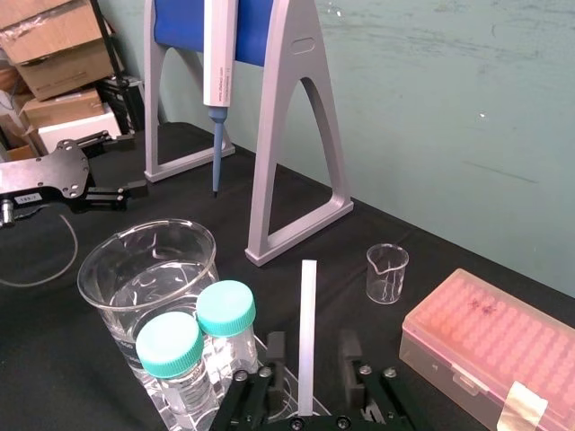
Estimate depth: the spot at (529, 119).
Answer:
53.2 cm
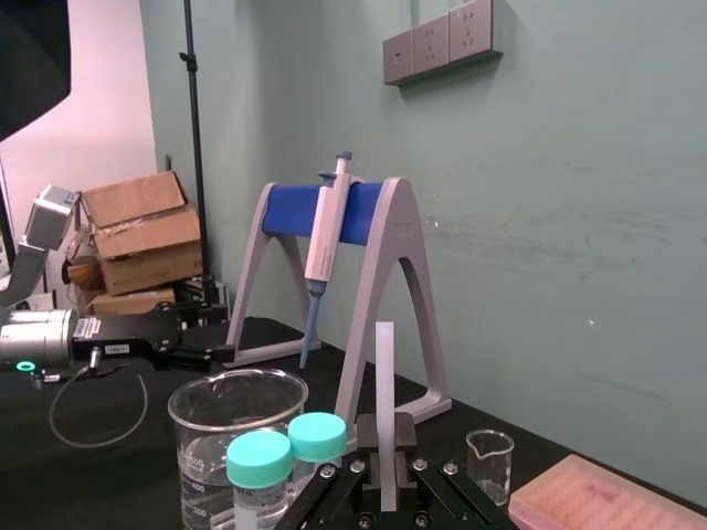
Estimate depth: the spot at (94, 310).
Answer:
163.2 cm
